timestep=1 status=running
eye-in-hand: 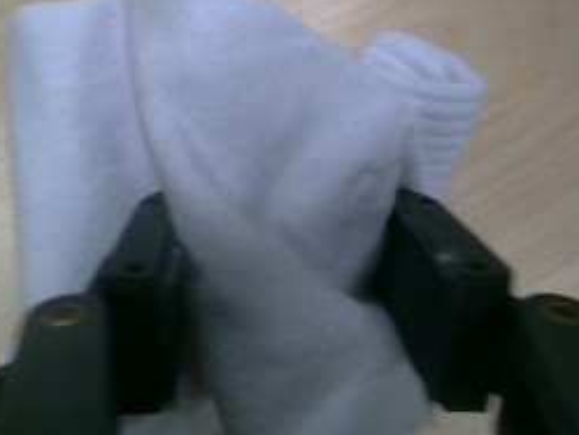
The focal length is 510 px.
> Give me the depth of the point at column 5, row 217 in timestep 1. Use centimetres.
9.8 cm
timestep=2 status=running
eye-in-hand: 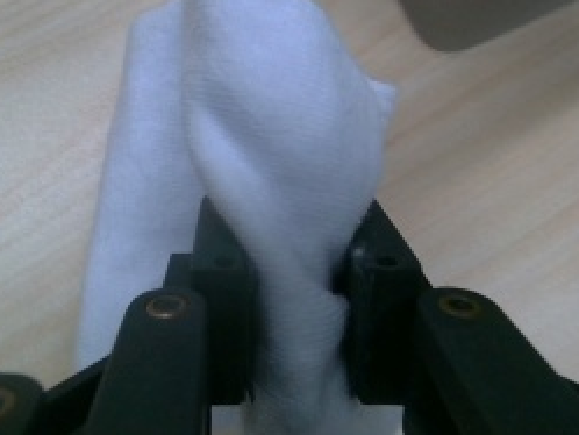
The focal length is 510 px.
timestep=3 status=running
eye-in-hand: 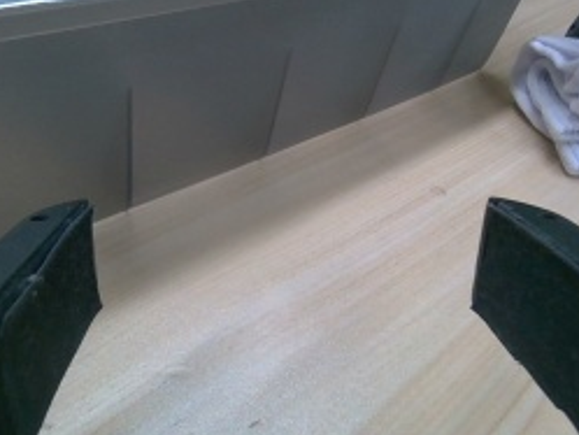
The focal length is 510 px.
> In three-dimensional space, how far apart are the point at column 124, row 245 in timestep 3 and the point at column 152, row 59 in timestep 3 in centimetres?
6.0 cm
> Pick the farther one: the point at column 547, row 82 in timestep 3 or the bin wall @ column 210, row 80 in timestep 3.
the point at column 547, row 82 in timestep 3
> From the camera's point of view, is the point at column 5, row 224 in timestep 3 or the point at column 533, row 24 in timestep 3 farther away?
the point at column 533, row 24 in timestep 3
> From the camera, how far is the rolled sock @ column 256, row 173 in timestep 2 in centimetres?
8.5 cm
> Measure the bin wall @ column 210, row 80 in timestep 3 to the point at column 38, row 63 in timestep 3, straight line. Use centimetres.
5.3 cm
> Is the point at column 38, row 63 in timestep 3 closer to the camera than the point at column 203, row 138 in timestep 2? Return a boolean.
false
